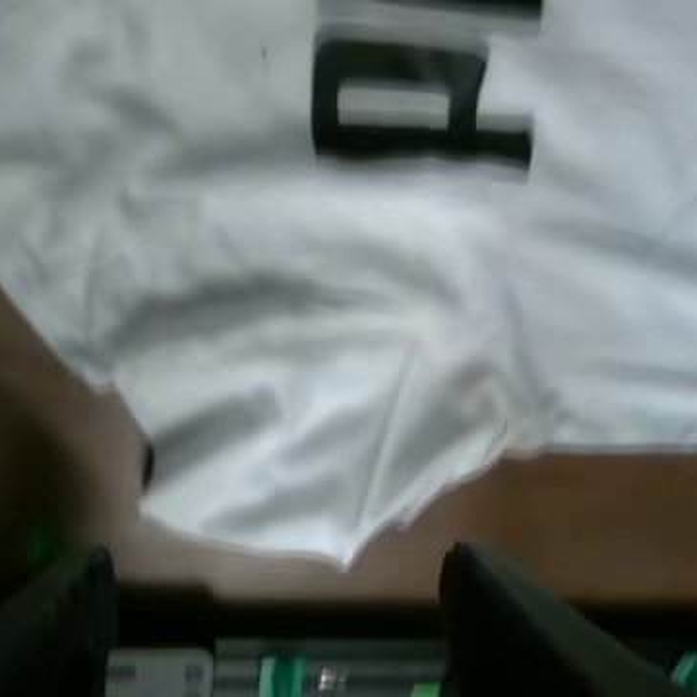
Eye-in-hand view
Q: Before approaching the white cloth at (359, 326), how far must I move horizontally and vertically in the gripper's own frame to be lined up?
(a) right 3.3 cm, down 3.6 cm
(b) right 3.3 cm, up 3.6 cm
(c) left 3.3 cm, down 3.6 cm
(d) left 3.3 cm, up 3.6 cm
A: a
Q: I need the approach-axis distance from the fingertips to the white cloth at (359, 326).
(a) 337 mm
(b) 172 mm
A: b
